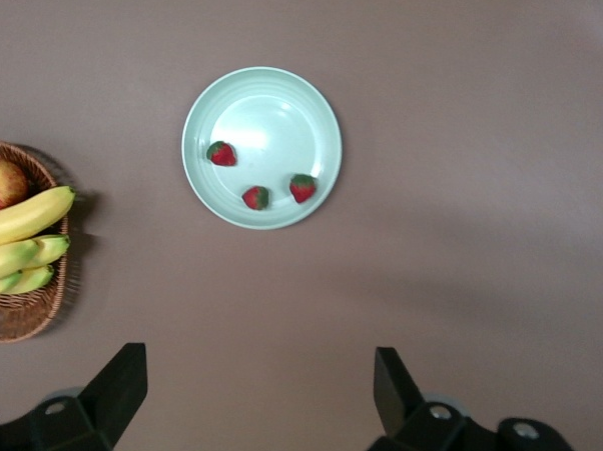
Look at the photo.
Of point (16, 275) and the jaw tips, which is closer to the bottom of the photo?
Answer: The jaw tips
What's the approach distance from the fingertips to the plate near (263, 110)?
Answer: 0.347 meters
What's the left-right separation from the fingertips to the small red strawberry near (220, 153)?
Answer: Left 0.070 meters
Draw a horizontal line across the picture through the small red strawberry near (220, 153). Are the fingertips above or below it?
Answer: Below
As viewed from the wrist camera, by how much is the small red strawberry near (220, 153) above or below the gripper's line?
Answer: Up 0.119 meters
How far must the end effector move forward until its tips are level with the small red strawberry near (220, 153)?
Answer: 0.326 meters
